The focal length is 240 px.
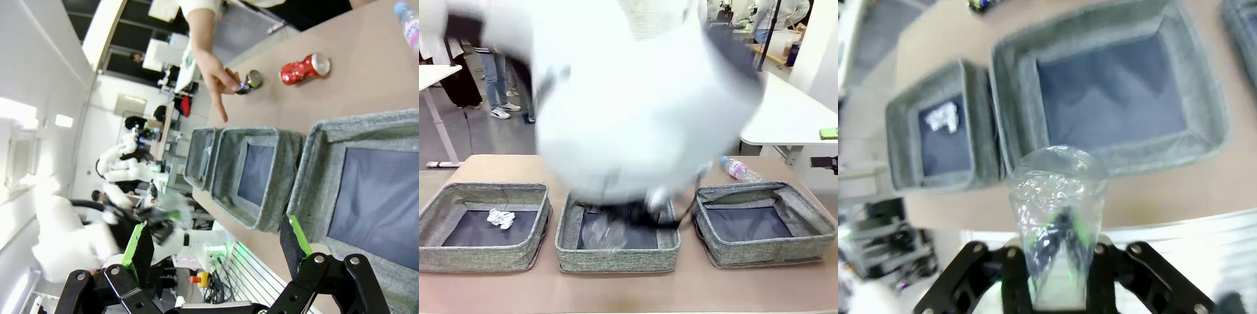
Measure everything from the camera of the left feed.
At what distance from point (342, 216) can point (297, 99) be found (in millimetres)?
299

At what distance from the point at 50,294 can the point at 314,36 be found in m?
4.199

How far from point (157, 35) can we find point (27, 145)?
4647 millimetres

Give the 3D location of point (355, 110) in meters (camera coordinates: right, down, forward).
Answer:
(0.262, -0.094, 0.365)

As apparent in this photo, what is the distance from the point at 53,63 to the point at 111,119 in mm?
3053

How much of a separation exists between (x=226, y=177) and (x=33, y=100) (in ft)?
9.418

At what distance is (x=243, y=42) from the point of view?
10.580 feet

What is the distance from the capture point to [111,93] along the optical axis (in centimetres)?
554.9

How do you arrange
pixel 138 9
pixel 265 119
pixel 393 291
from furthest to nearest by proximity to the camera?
pixel 138 9 > pixel 265 119 > pixel 393 291

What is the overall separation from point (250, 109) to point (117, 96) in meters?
5.638

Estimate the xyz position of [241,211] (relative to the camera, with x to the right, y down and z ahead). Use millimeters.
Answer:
(92, 132, 653)

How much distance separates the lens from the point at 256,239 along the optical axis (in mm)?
586

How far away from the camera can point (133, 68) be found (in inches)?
222.77

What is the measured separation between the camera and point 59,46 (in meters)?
2.584

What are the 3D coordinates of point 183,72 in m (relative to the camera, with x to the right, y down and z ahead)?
(-0.239, -0.850, 2.132)

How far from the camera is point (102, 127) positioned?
559.6cm

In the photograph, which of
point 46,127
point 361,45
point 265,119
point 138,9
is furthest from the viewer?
point 138,9

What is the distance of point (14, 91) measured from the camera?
185.5 cm

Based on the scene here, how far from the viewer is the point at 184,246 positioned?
94.9cm

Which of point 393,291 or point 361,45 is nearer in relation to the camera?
point 393,291

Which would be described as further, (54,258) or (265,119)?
(265,119)

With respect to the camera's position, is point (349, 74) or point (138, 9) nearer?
point (349, 74)

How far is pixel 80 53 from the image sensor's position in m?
3.527
